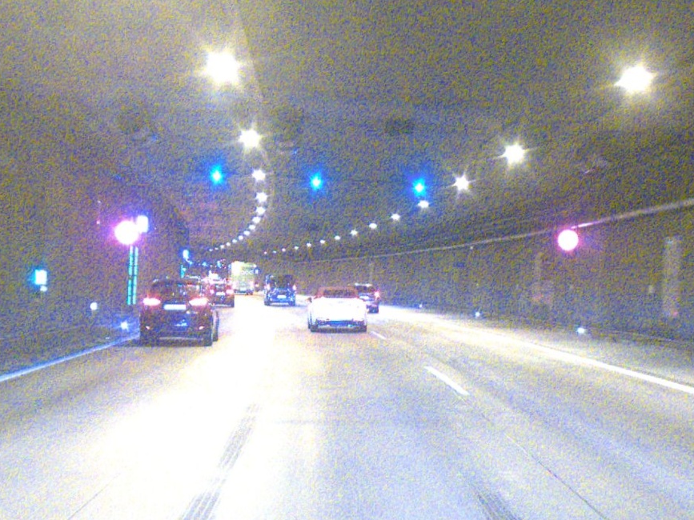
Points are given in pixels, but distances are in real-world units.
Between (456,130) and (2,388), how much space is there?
19.8m

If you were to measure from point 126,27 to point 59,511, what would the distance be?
12.3 metres

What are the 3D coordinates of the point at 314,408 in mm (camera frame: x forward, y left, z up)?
(15988, 393, -1749)

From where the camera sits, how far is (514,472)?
10608mm

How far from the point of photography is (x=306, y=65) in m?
22.3

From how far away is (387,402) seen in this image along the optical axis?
1705 centimetres

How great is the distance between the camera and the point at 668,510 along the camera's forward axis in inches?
345

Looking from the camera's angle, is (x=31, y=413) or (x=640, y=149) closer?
(x=31, y=413)

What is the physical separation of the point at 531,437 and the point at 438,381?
7.39 meters

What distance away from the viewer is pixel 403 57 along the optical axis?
68.7 feet

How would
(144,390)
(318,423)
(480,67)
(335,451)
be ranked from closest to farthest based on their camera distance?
1. (335,451)
2. (318,423)
3. (144,390)
4. (480,67)

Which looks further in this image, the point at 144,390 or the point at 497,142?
the point at 497,142

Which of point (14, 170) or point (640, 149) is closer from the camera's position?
point (14, 170)

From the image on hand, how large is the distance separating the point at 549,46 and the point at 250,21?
4489 mm

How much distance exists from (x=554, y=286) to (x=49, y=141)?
77.6 ft

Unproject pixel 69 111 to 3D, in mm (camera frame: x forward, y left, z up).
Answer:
(33960, 7190, 3679)

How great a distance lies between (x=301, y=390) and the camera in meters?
18.7

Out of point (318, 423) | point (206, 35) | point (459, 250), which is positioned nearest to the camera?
point (318, 423)

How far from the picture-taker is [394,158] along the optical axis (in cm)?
4143

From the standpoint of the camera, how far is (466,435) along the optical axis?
13431 millimetres

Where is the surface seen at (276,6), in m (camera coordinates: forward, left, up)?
(17.62, 0.95, 3.28)

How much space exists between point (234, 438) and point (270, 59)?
10.4 m

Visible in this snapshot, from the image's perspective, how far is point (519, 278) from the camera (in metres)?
56.1
